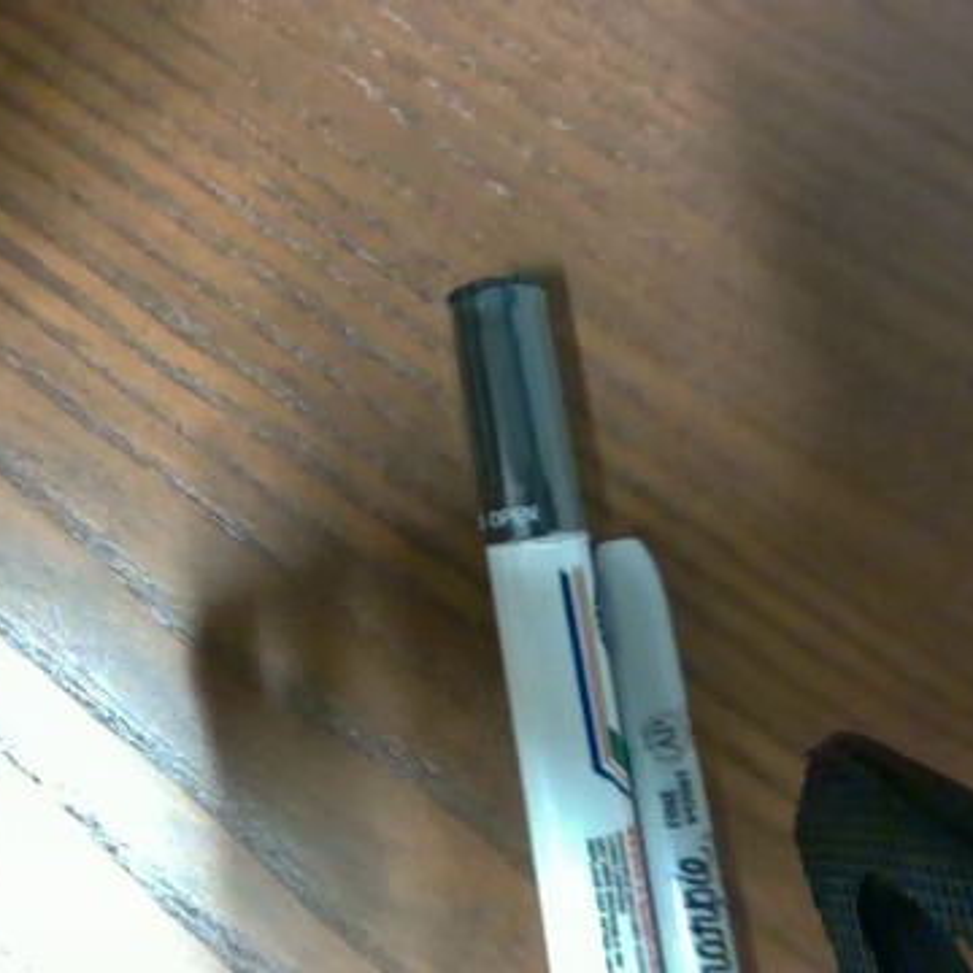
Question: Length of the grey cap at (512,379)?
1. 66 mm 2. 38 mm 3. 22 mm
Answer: 2

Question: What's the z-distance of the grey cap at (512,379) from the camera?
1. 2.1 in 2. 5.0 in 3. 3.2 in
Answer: 2

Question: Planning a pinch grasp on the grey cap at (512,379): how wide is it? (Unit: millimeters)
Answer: 14 mm

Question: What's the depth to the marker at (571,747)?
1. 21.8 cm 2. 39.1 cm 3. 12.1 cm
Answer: 3

